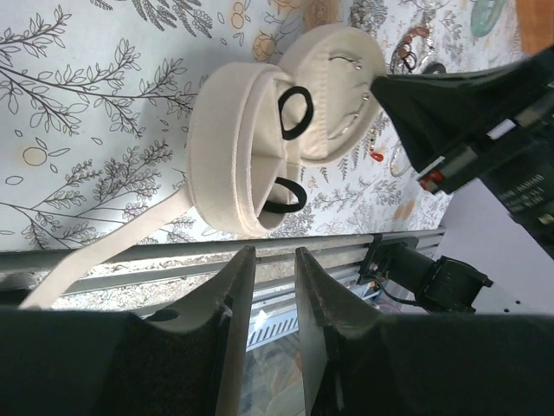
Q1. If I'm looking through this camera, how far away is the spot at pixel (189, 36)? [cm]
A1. 17.9 cm

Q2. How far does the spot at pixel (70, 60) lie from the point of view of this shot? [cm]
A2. 14.7 cm

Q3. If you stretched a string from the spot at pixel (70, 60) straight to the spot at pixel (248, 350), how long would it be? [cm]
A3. 31.5 cm

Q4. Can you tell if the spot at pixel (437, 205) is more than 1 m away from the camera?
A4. nope

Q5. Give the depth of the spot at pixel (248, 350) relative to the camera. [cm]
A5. 36.7 cm

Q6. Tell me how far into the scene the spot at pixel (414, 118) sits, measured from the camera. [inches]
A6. 9.6 in

